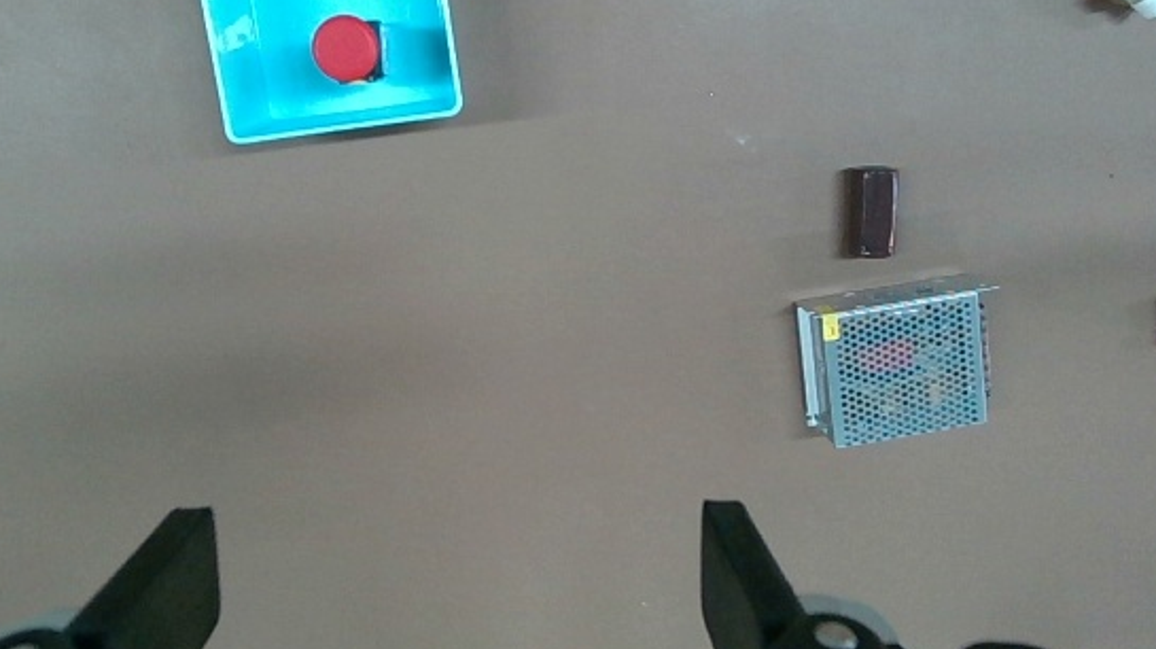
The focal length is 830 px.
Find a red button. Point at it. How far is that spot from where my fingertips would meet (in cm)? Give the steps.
Where the fingertips would meet: pixel (464, 523), depth ≈ 16.4 cm
Red button: pixel (346, 45), depth ≈ 47.7 cm
Forward = object depth - fingertip depth = 47.7 - 16.4 = 31.3 cm
Right of the fingertips ≈ -8.8 cm
Down from the fingertips ≈ -15.9 cm
Total distance = √(forward² + right² + down²) = √(31.3² + (-8.8)² + (-15.9)²) = 36.2 cm
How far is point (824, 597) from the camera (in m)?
0.62
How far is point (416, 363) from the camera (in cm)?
59.1
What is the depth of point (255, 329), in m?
0.58
